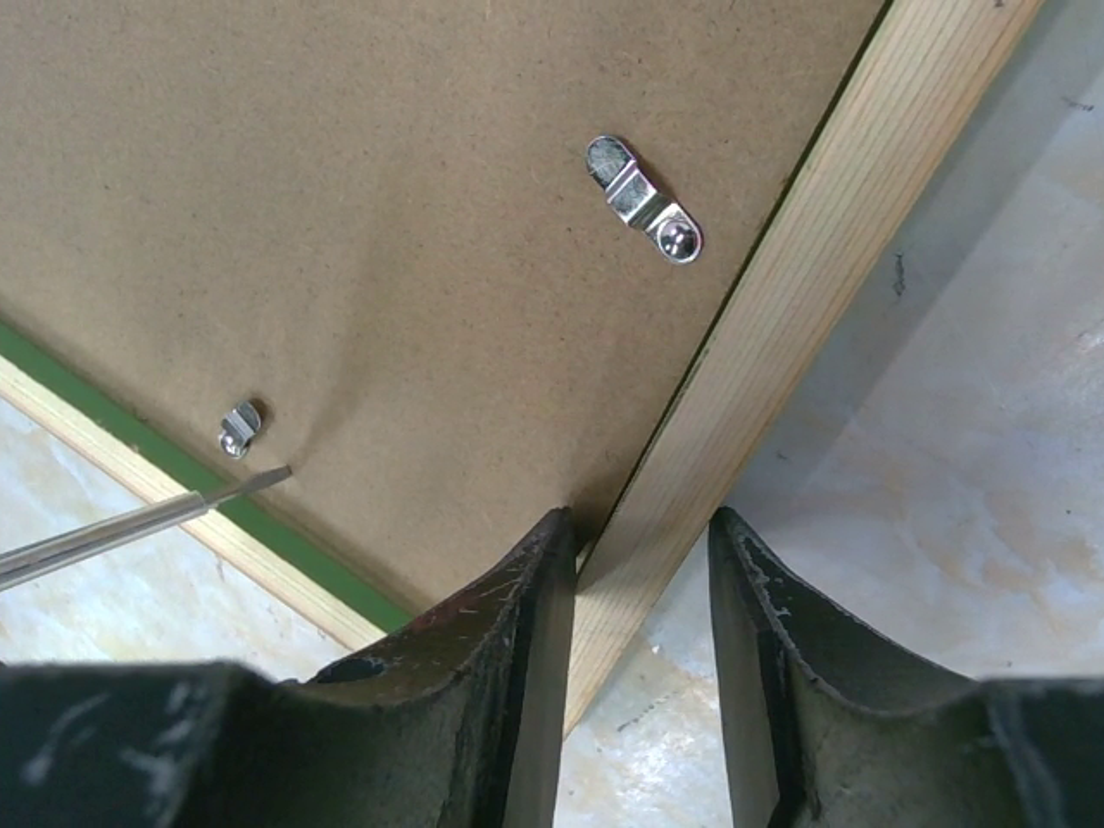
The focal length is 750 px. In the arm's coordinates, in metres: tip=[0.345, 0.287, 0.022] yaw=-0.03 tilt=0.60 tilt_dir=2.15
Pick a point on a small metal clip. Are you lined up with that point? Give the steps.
Small metal clip: pixel (646, 207)
Spot straight below the gripper: (645, 521)
Gap right in the picture ≈ 0.002 m
Gap up in the picture ≈ 0.061 m
Picture right, in the arm's axes = (cos(yaw), sin(yaw)) = (cos(-0.03), sin(-0.03)) = (1.000, -0.030)
Picture up, in the arm's axes = (-sin(yaw), cos(yaw)) = (0.030, 1.000)
Move = gap right * picture right + gap up * picture up = 0.002 * (1.000, -0.030) + 0.061 * (0.030, 1.000) = (0.004, 0.061) m
Target = tip + move = (0.345, 0.287) + (0.004, 0.061) = (0.349, 0.348) m
Length of the move = sqrt(0.004^2 + 0.061^2) = 0.061 m
Lined up (within 0.02 m)? 0.061 >= 0.02, so no
